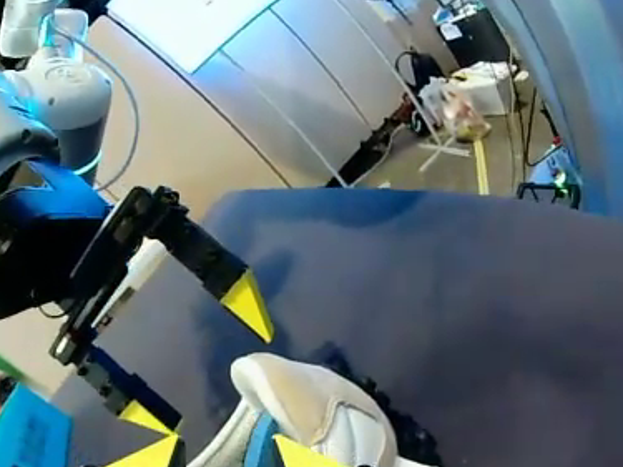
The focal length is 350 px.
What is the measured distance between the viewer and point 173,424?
7.24 inches

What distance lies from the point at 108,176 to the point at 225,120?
0.778 metres

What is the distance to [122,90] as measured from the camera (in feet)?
5.672

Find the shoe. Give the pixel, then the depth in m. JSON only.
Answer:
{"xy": [339, 414], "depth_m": 0.122}

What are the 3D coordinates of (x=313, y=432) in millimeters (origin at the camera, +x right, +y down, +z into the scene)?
(3, 71, 112)

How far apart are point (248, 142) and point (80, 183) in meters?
2.018

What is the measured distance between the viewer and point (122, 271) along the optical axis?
7.52 inches

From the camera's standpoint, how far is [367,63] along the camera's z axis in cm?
240.3

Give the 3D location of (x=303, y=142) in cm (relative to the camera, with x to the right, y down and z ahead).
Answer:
(-3.5, -60.2, 227.2)

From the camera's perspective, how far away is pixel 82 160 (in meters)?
0.300

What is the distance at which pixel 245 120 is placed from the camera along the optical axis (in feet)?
6.818

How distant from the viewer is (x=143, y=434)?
1.124 feet

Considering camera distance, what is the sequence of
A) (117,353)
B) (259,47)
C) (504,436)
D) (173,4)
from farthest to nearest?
1. (259,47)
2. (173,4)
3. (117,353)
4. (504,436)

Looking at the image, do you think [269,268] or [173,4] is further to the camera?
[173,4]

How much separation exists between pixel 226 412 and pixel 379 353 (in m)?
0.160

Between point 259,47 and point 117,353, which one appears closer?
point 117,353

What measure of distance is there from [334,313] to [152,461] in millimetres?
251

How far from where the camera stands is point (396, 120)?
255.1cm
